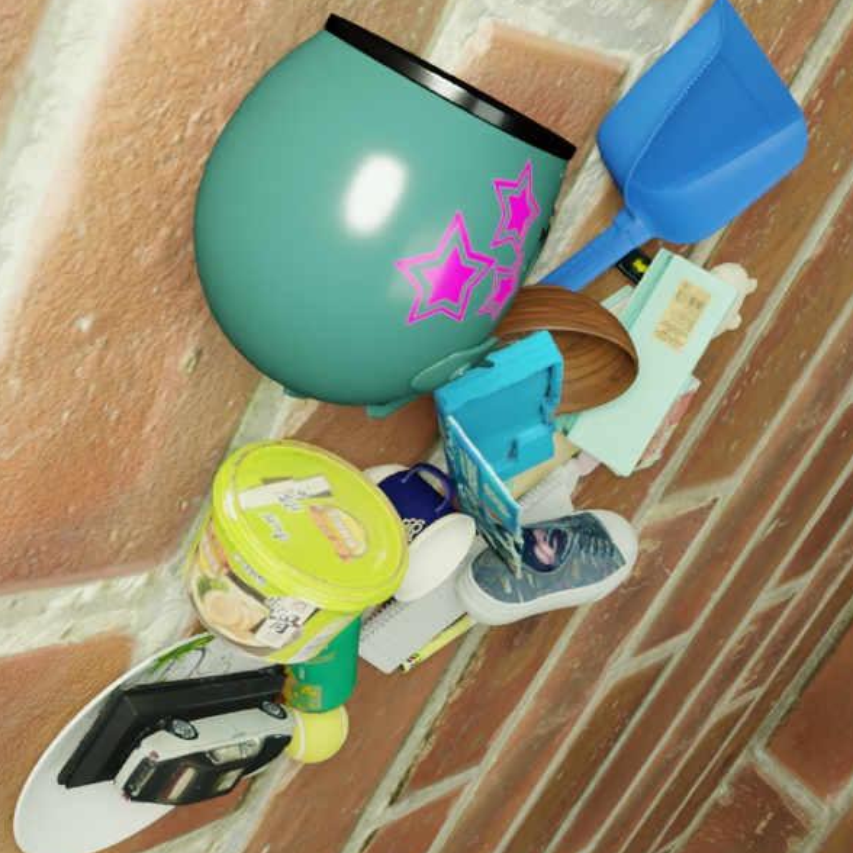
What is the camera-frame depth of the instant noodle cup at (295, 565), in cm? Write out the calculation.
Opposite edges: (188, 555), (408, 553)
Real size parallel to the image plane ≈ 15.3 cm
Size in pixels = √((408 - 188)² + (555 - 553)²) = 220 px
Focal length ≈ 1330 px
Depth = focal length · real size / size in pixels = 1330 · 15.3 / 220 = 92.5 cm
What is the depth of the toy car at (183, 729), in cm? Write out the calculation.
Opposite edges: (60, 770), (292, 736)
Real size parallel to the image plane ≈ 17.6 cm
Size in pixels = √((292 - 60)² + (770 - 736)²) = 234 px
Depth = focal length · real size / size in pixels = 1330 · 17.6 / 234 = 100.0 cm
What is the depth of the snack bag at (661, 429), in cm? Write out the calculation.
Opposite edges: (700, 384), (615, 474)
Real size parallel to the image plane ≈ 13.1 cm
Size in pixels = √((700 - 615)² + (474 - 384)²) = 124 px
Depth = focal length · real size / size in pixels = 1330 · 13.1 / 124 = 140.5 cm
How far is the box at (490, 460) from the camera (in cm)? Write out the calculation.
Opposite edges: (532, 333), (513, 569)
Real size parallel to the image plane ≈ 17.8 cm
Size in pixels = √((532 - 513)² + (569 - 333)²) = 237 px
Depth = focal length · real size / size in pixels = 1330 · 17.8 / 237 = 99.9 cm
